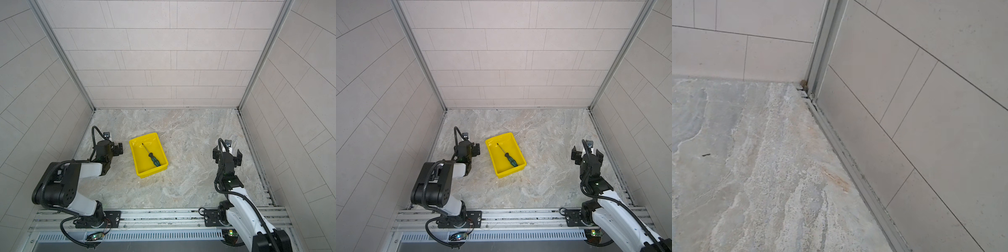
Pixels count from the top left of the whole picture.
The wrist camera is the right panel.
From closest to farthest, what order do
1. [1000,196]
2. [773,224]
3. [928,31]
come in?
[773,224]
[1000,196]
[928,31]

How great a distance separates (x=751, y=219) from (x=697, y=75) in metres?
0.330

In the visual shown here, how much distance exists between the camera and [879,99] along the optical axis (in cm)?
45.4

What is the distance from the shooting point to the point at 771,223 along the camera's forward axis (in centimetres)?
28.3

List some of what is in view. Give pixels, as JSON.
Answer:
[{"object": "metal strip", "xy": [874, 201]}]

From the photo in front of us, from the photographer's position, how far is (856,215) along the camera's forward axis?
339mm

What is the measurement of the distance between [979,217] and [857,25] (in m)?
0.338

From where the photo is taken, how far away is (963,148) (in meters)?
0.341

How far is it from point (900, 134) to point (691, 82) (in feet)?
1.155

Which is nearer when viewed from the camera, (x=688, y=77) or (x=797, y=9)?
(x=688, y=77)

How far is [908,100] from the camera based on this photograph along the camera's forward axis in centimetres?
40.9

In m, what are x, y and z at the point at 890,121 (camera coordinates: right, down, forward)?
(0.072, -0.003, 0.433)

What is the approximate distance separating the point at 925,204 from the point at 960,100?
0.433 feet

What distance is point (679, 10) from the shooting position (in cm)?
42.6

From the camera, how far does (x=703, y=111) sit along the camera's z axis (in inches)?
15.22

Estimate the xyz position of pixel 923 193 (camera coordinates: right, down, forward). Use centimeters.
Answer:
(10.9, 8.9, 38.0)

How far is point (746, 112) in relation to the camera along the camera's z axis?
42.2cm

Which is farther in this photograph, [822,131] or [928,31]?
[822,131]
